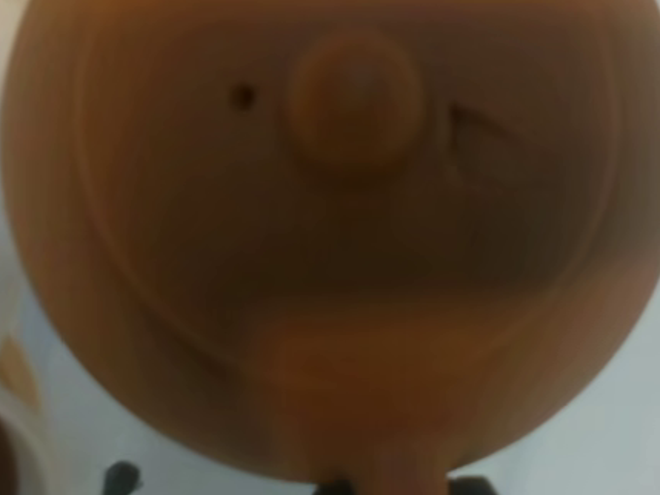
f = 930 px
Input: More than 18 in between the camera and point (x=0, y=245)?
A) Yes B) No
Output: B
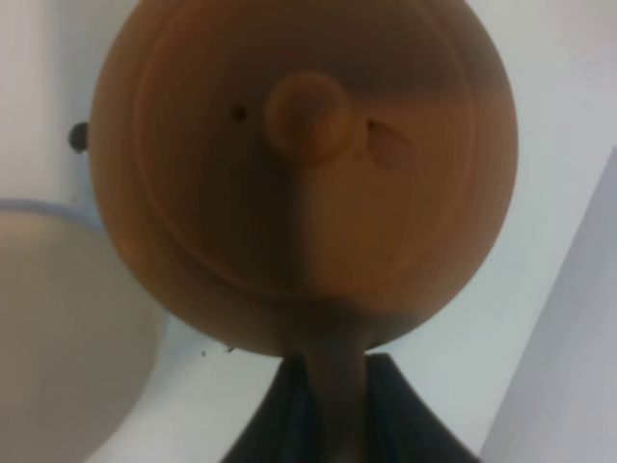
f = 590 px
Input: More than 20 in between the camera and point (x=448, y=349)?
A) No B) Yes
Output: A
